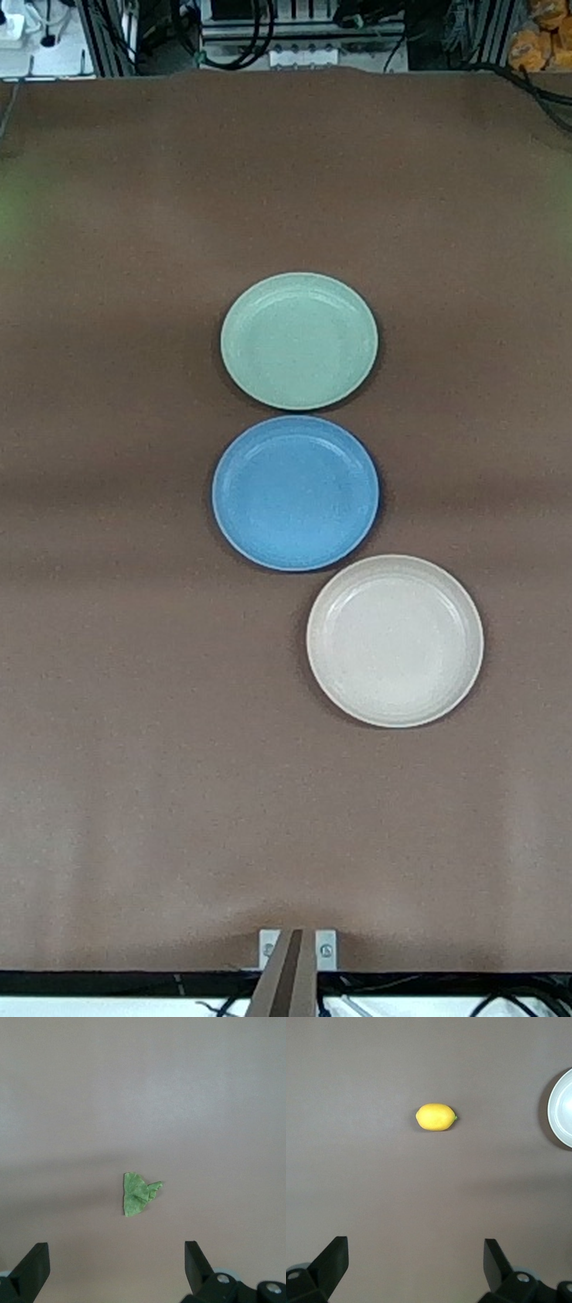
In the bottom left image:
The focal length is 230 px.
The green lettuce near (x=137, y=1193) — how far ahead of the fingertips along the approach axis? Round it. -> 43 centimetres
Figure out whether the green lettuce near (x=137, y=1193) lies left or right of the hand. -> Right
